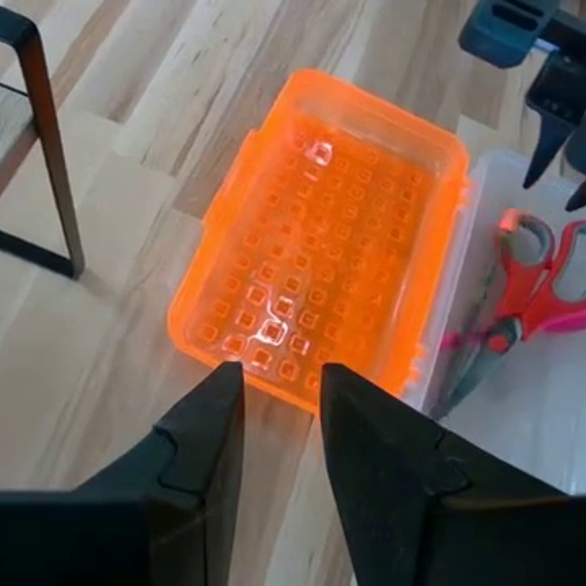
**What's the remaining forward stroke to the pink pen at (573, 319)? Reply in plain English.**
In the pointing direction, the distance still to close between the jaws and the pink pen at (573, 319) is 223 millimeters.

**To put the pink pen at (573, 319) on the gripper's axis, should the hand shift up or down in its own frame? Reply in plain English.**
For pointing at the pink pen at (573, 319), the required vertical shift in gripper coordinates is down.

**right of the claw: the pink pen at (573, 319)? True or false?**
True.

